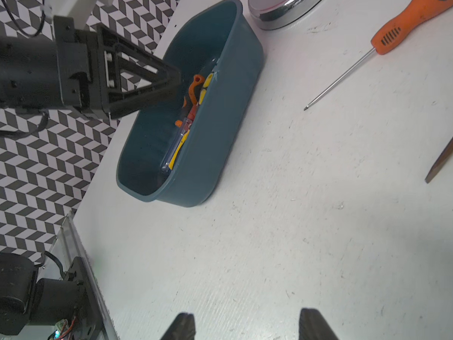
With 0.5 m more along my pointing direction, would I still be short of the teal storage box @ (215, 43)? No.
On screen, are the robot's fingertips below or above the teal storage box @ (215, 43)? Below.
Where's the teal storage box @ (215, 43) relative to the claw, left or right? Left.
